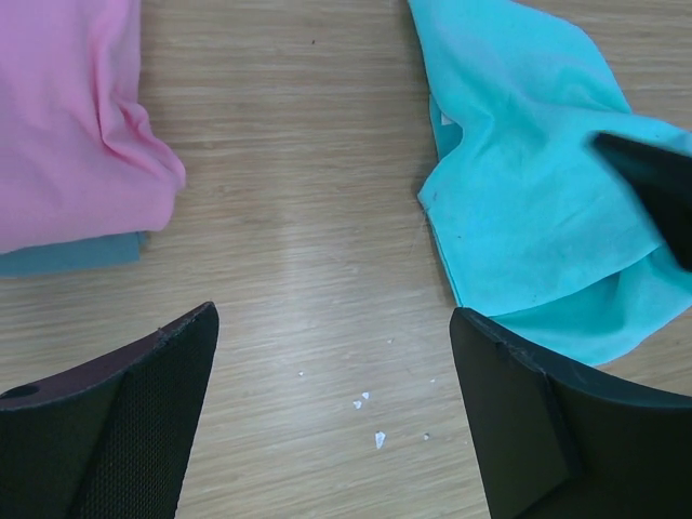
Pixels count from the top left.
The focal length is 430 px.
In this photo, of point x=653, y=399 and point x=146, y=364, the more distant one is point x=146, y=364.
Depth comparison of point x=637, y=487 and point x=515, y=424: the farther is point x=515, y=424.
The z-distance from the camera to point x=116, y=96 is 0.25 m.
